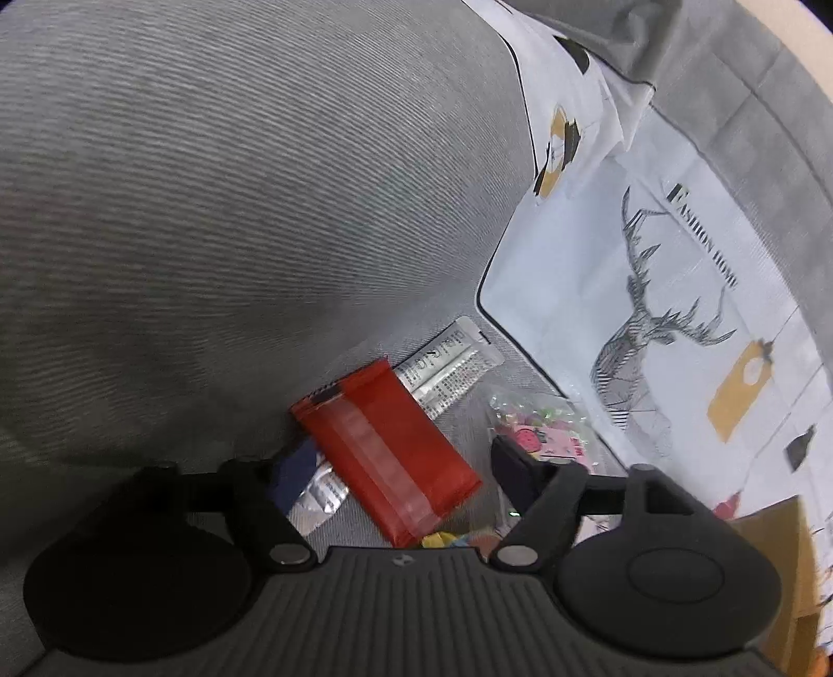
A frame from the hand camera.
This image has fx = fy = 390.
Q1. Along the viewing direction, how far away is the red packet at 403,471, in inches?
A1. 6.4

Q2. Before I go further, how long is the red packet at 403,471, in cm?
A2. 7.7

